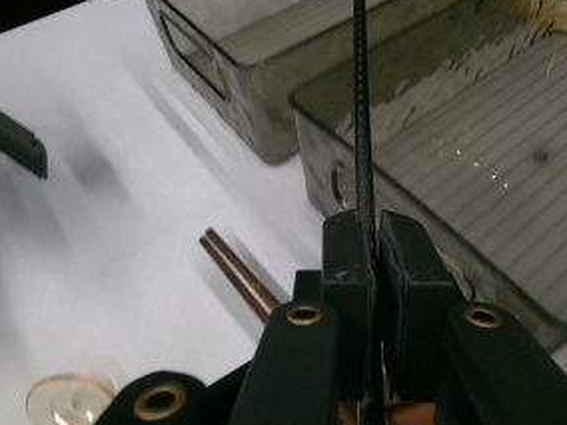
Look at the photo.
**how far apart the point at (148, 220) and the point at (378, 136)
A) 6.0 in B) 3.0 in C) 24.4 in D) 12.1 in**
A)

**how far apart the brown chopsticks near (238, 274) and the point at (124, 124)
A) 3.1 in B) 14.7 in C) 6.8 in D) 1.5 in**
C)

**how far apart the point at (560, 324) and the point at (298, 130)
A) 5.4 in B) 7.7 in**
A)

**how far apart the point at (548, 408) and the point at (386, 46)
A) 33.1 in B) 20.8 in C) 13.1 in D) 8.2 in**
D)

**Which sits further from the lens, the brown chopsticks near (238, 274) or the point at (560, 324)?
A) the brown chopsticks near (238, 274) B) the point at (560, 324)**
A)

**the point at (386, 46) vs the point at (378, 136), which is further away
A) the point at (378, 136) B) the point at (386, 46)**
A)

